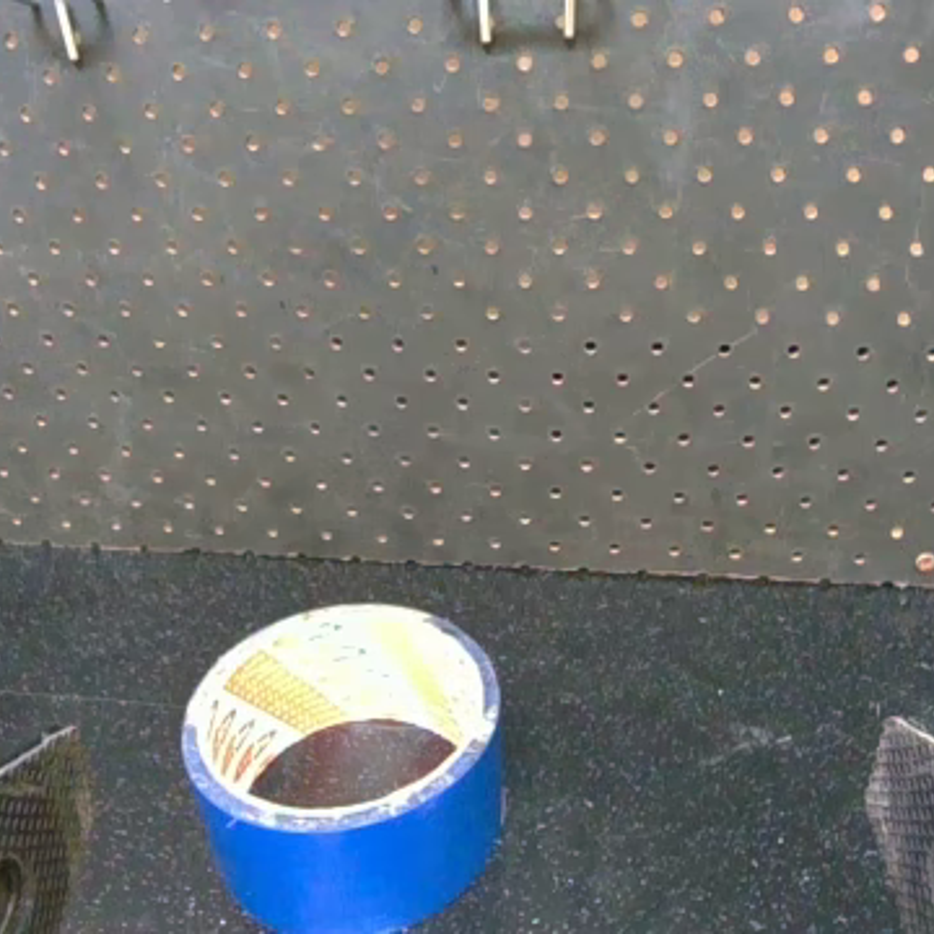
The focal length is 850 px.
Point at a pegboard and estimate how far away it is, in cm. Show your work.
Location: (753, 289)
Opposite edges: (485, 50), (485, 561)
Size in pixels = 561 - 50 = 511 px
Physical size: about 20.5 cm
Distance from the camera = focal length * physical size / size in pixels = 850 * 20.5 / 511 = 34.1 cm
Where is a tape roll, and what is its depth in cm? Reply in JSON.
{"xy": [343, 740], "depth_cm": 29.9}
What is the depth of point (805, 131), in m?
0.291
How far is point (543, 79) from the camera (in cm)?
29.5
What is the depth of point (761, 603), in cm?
35.7
